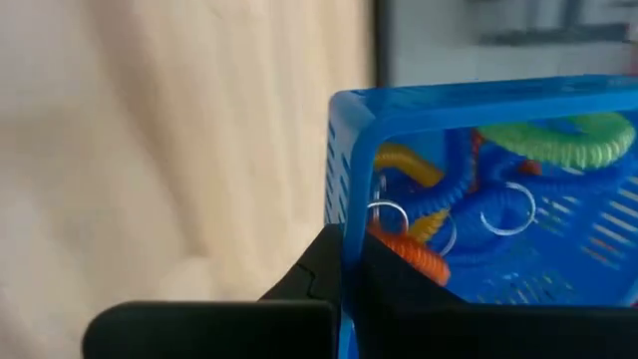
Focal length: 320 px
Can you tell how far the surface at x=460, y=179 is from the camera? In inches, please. Approx. 5.5 in.
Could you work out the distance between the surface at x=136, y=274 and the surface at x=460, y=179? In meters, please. Approx. 0.258 m.
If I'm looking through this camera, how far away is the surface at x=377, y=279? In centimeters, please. Approx. 6.8 cm.
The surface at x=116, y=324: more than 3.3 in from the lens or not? No.
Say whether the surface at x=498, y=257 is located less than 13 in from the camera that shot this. Yes.
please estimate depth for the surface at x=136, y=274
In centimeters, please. Approx. 26.5 cm.
